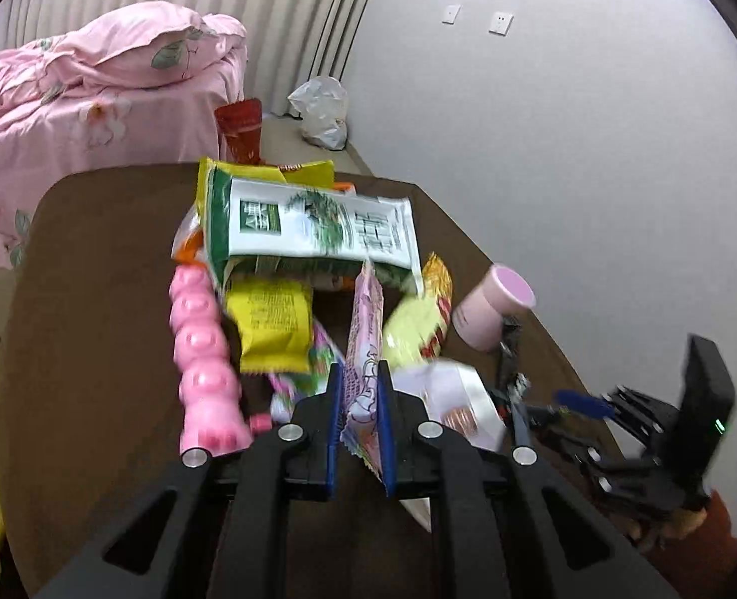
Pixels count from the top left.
Check whether the camera can see a pink printed wrapper.
Yes.
For this image, is the yellow packet at 271,325 less than 40 cm away from the camera? Don't guess: give 'none' if it isn't shown.
Yes.
How far is the large green-and-white bag at 308,226 to the spot at pixel 559,432? Tell me briefly. Don't guess: give 'none' if it isn't shown.
About 23.5 cm.
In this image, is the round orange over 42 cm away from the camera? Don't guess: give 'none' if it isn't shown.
none
